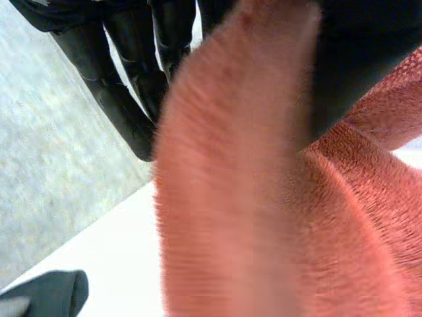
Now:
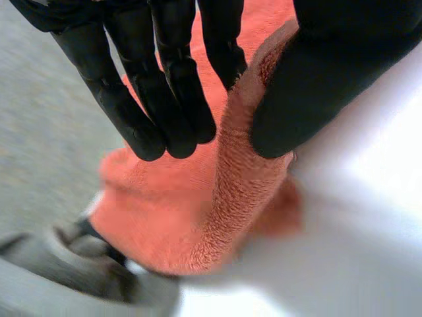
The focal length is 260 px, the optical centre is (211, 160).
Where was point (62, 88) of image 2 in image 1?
[68, 152]
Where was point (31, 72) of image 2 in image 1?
[49, 134]
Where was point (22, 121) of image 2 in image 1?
[21, 170]
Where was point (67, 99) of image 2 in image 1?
[68, 162]
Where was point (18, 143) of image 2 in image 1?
[9, 187]
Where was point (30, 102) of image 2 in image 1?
[35, 157]
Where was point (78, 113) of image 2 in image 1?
[72, 175]
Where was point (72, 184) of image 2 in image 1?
[38, 234]
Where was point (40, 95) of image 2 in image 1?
[47, 153]
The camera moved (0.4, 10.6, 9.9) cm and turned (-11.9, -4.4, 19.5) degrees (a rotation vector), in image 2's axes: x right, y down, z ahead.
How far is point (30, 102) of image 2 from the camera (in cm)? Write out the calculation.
In image 1: (35, 157)
Lens distortion: small
With the camera's turn undone = (35, 157) rotated by (11.9, 4.4, -19.5) degrees = (62, 158)
Parallax in y = 158 - 102 = 56 px
Pixels from centre = 158 - 160 = -2 px
Depth = (focal length * move down - pixels from centre * move ahead) / parallax = (260 * 10.6 - (-2) * 9.9) / 56 = (2756 - (-19.8)) / 56 = 2775.8 / 56 = 49.6 cm
